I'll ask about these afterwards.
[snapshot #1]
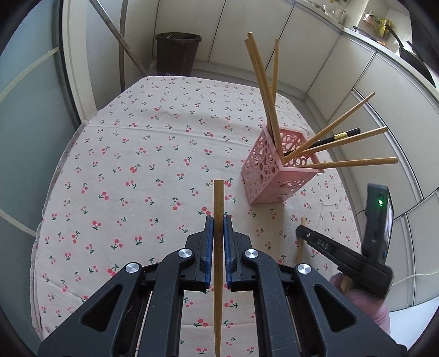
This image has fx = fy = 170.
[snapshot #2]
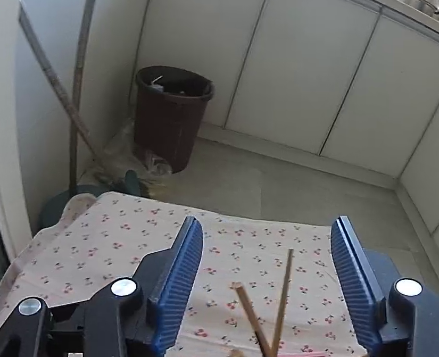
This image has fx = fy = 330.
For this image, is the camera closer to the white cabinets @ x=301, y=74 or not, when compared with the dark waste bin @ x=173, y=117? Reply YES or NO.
NO
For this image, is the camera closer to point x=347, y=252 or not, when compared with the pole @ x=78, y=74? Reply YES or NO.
YES
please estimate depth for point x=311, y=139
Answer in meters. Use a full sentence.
Along the camera's viewing axis, point x=311, y=139 is 1.269 m out.
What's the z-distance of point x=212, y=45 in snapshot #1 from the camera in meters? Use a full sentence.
Point x=212, y=45 in snapshot #1 lies at roughly 0.847 m from the camera.
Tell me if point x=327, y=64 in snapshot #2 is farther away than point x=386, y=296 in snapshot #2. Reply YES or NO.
YES
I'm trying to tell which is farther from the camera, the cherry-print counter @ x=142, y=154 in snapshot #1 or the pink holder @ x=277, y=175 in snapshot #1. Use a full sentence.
Given the cherry-print counter @ x=142, y=154 in snapshot #1 and the pink holder @ x=277, y=175 in snapshot #1, the farther one from the lens is the cherry-print counter.
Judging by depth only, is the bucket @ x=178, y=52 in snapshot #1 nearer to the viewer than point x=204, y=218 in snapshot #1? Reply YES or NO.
NO
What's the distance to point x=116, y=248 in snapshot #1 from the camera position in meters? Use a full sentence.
The estimated depth of point x=116, y=248 in snapshot #1 from the camera is 0.177 m.
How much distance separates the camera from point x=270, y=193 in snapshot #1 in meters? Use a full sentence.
Point x=270, y=193 in snapshot #1 is at a depth of 0.234 m.
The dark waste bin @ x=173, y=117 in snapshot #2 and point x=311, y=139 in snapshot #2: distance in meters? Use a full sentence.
The real-world distance between the dark waste bin @ x=173, y=117 in snapshot #2 and point x=311, y=139 in snapshot #2 is approximately 0.589 m.
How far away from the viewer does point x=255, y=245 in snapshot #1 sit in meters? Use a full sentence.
From the lens, point x=255, y=245 in snapshot #1 is about 0.227 m away.
